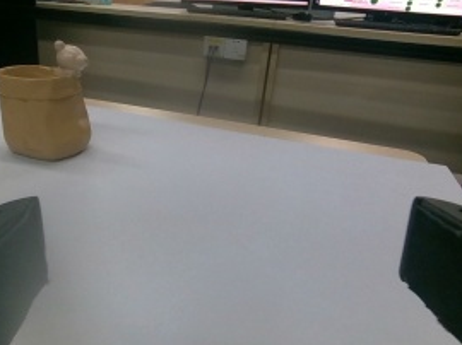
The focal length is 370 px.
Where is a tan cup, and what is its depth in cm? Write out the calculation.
Location: (45, 118)
Opposite edges: (3, 117), (84, 105)
Apparent span = sqrt((84 - 3)^2 + (117 - 105)^2) = 82 px
Physical span: about 7.6 cm
Depth = focal length * physical span / apparent span = 370 * 7.6 / 82 = 34.3 cm
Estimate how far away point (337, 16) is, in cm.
159.4
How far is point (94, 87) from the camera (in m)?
1.743
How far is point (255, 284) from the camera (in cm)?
22.2
